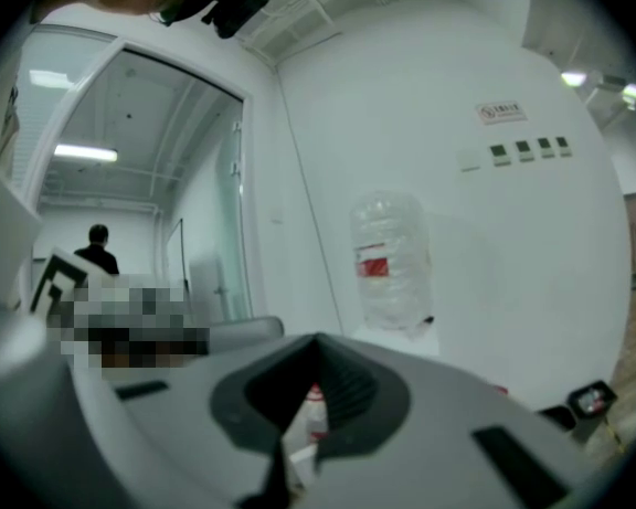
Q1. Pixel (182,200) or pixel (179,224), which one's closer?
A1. Pixel (179,224).

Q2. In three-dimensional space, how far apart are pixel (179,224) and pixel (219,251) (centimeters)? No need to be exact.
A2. 47 cm.

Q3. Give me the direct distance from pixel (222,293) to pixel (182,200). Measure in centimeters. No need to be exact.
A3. 220 cm.

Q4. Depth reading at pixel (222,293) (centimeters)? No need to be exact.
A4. 141 cm.

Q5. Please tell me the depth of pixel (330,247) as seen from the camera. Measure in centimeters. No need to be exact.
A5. 83 cm.

